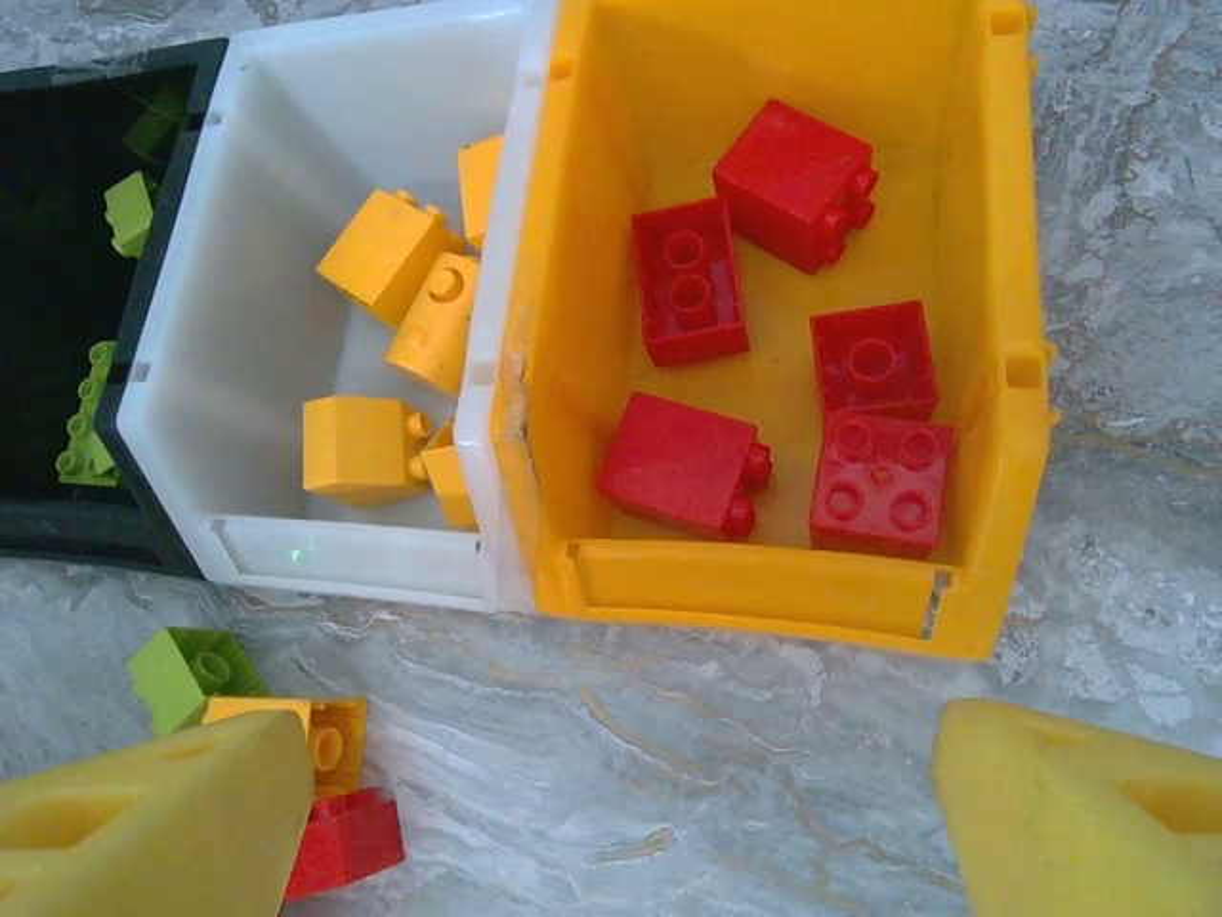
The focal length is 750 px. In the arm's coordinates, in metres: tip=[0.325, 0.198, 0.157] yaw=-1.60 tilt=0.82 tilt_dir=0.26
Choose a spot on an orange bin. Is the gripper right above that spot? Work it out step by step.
Orange bin: pixel (764, 574)
Going straight down, the gripper lands at: (761, 725)
Gap right in the picture ~ 0.009 m
Gap up in the picture ~ 0.037 m
Picture right, in the arm's axes = (cos(yaw), sin(yaw)) = (cos(-1.60), sin(-1.60)) = (-0.029, -1.000)
Picture up, in the arm's axes = (-sin(yaw), cos(yaw)) = (1.000, -0.029)
Move = gap right * picture right + gap up * picture up = 0.009 * (-0.029, -1.000) + 0.037 * (1.000, -0.029) = (0.037, -0.010) m
Goal = tip + move = (0.325, 0.198) + (0.037, -0.010) = (0.362, 0.188) m
Length of the move = sqrt(0.037**2 + (-0.010)**2) = 0.038 m
Lined up (within 0.02 m)? 0.038 >= 0.02, so no
